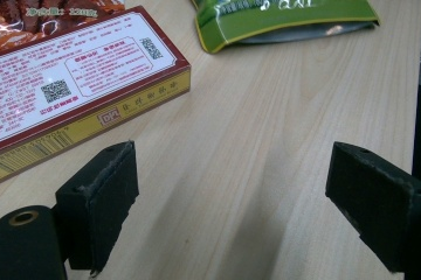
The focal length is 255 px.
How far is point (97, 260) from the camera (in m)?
0.064
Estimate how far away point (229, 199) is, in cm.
13.0
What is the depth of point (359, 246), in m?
0.123
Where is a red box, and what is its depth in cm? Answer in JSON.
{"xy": [51, 99], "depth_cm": 12.1}
